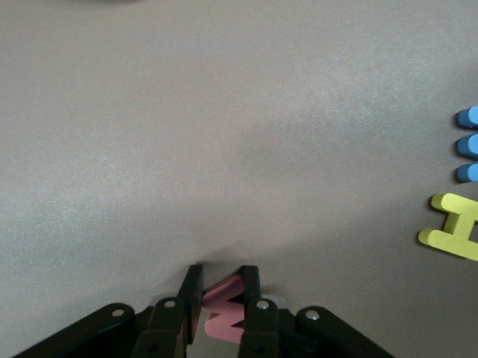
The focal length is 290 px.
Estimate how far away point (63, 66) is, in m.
0.154
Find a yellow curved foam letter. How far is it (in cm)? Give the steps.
Location: (452, 240)
Endpoints: (447, 251), (464, 197)
Apparent size = √((464 - 447)² + (251 - 197)²) = 57 px
True size ≈ 2.9 cm
Distance from the camera = focal length · true size / apparent size = 290 · 2.9 / 57 = 14.8 cm
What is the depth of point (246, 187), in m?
0.157
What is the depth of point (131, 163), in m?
0.156
